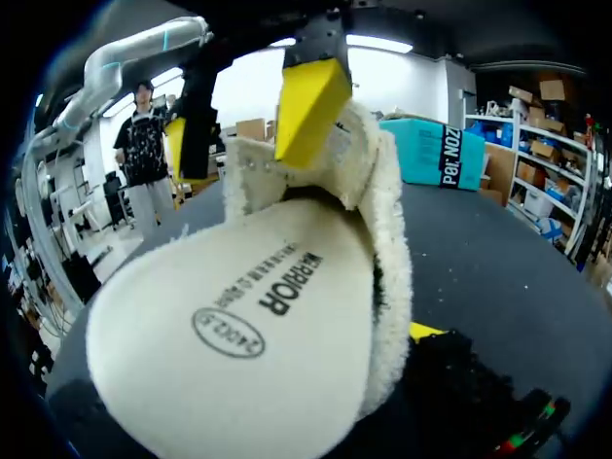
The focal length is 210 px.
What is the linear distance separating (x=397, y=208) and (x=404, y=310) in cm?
4.5

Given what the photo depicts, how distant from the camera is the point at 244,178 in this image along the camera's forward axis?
112mm

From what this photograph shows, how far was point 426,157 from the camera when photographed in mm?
362

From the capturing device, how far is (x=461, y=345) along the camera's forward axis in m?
0.05

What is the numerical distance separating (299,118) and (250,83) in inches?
133.87

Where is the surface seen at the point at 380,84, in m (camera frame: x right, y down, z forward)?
(1.176, -2.439, 2.579)

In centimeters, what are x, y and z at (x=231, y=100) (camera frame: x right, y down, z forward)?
(-119.2, -203.0, 258.2)

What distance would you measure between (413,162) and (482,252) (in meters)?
0.28

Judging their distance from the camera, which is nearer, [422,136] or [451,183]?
[422,136]

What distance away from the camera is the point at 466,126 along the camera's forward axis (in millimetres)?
2405

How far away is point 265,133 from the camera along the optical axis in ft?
5.39

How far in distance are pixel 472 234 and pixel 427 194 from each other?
0.16m

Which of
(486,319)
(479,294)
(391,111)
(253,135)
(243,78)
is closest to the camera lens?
(486,319)

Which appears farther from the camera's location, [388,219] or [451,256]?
[451,256]

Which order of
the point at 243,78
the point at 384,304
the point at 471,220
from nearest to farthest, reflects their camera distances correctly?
the point at 384,304
the point at 471,220
the point at 243,78

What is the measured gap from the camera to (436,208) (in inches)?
10.64

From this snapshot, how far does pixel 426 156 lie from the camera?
36.1cm

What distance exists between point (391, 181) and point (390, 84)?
371.7 centimetres

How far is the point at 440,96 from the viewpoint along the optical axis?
2.47 m

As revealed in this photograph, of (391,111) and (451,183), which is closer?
(451,183)

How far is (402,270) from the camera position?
0.228 ft

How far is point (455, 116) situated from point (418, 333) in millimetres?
4110

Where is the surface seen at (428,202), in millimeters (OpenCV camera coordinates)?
(202, -48, 294)
